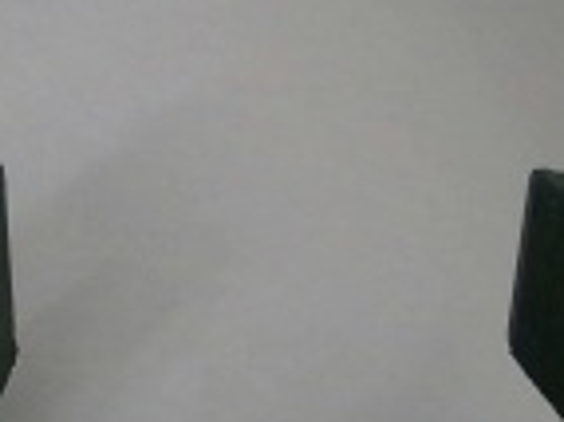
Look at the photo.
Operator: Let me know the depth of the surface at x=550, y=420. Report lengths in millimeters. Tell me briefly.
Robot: Relative to the camera, the surface at x=550, y=420 sits at a depth of 184 mm.
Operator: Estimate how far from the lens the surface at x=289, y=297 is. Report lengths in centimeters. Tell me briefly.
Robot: The distance between the lens and the surface at x=289, y=297 is 16.5 cm.
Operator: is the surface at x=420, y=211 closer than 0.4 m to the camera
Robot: yes
